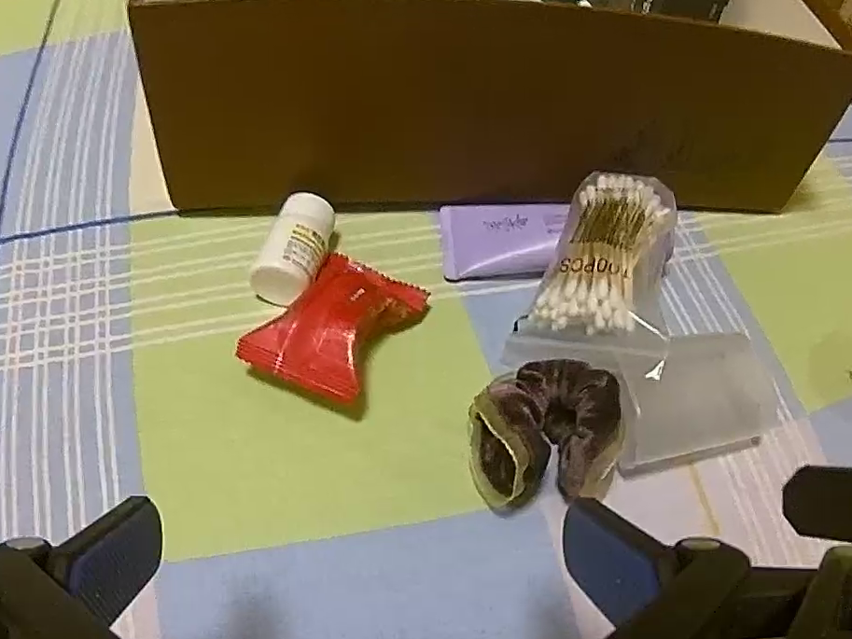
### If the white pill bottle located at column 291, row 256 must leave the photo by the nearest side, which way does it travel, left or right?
Left

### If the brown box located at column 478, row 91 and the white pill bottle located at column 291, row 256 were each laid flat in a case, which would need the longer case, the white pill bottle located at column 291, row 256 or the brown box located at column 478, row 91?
The brown box

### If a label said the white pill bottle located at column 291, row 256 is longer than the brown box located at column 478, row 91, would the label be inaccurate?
Yes

